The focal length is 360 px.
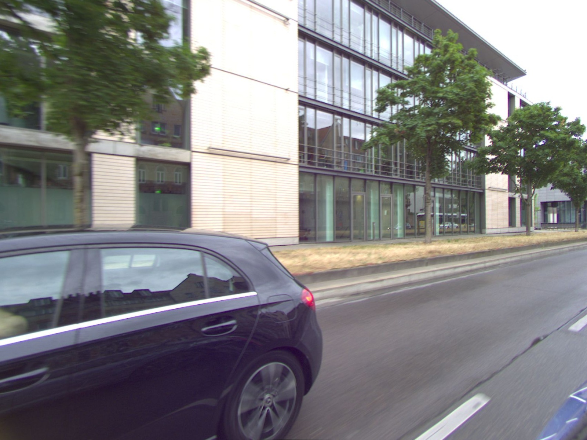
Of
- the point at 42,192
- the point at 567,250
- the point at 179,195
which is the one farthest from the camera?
the point at 567,250

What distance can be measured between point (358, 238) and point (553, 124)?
54.2 feet

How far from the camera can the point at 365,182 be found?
23.3 metres

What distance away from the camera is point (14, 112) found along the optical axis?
12009 millimetres

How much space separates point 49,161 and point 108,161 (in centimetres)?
230

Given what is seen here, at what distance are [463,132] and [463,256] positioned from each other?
8868mm

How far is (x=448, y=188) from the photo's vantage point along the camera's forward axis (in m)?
31.2

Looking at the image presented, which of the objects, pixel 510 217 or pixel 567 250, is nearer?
pixel 567 250

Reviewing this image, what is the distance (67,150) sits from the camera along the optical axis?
1252 cm

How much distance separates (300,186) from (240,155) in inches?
222

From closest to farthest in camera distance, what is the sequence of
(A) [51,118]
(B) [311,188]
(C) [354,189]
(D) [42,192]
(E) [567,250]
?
(A) [51,118], (D) [42,192], (E) [567,250], (B) [311,188], (C) [354,189]

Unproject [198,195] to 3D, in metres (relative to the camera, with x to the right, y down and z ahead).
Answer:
(-4.02, -0.98, 15.29)

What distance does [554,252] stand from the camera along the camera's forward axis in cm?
1575

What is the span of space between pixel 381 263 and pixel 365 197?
15.1 meters

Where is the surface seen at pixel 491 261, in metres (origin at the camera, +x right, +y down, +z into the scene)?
(6.15, 1.24, 11.41)

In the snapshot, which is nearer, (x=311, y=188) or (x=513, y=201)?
(x=311, y=188)

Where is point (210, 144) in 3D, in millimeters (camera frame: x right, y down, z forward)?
(-3609, -3150, 15662)

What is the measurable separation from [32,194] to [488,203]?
35541mm

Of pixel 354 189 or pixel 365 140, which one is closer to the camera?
pixel 365 140

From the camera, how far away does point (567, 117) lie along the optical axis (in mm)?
25061

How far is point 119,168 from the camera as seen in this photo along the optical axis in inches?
521

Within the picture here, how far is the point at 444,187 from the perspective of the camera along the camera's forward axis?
1187 inches

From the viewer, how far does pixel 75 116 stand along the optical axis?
7862 mm
